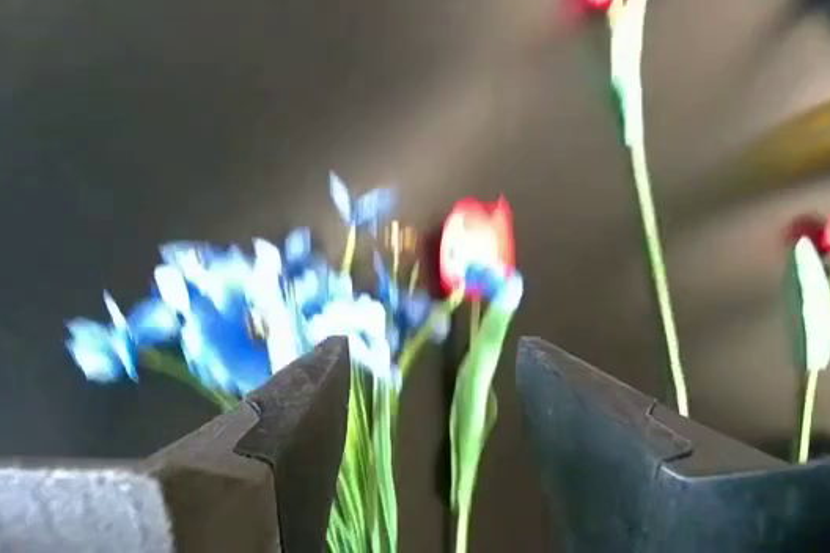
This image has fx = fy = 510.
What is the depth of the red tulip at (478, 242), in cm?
24.8
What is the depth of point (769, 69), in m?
0.45
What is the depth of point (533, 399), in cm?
9.7
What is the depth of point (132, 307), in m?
0.20
